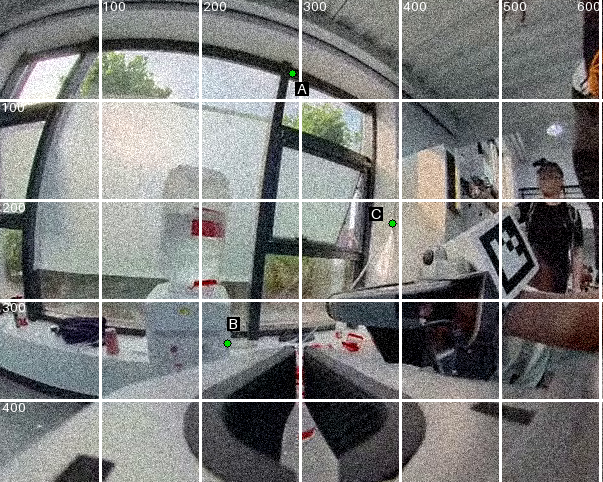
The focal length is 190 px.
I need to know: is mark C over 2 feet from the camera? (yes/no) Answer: yes
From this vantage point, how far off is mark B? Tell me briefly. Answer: Along the camera's viewing axis, mark B is 2.1 feet out.
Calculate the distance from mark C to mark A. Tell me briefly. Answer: Measured in 3D, the distance from mark C to mark A is 5.0 feet.
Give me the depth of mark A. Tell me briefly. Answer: Mark A appears at a camera distance of 4.6 feet.
